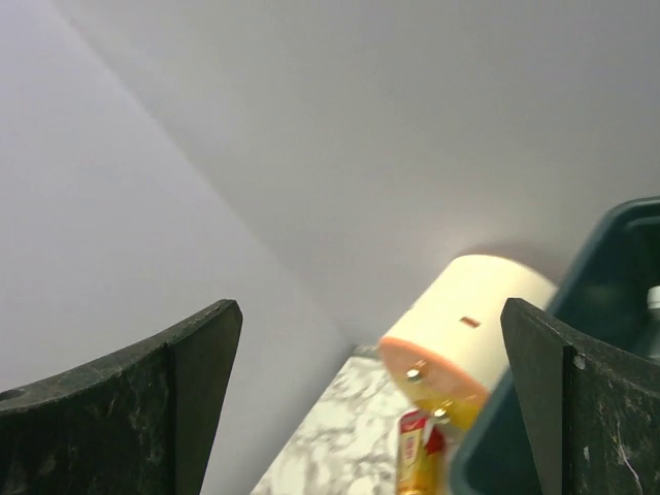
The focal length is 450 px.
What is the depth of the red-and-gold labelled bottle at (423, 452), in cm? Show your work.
Actual size ≈ 6.8 cm
Endpoints: (398, 452), (443, 452)
Size in pixels = 443 − 398 = 45 px
Distance from the camera = focal length × actual size / size in pixels = 450 × 6.8 / 45 = 68.0 cm
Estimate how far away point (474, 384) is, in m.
0.477
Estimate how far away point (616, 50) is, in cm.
36.9
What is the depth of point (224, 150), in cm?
82.4
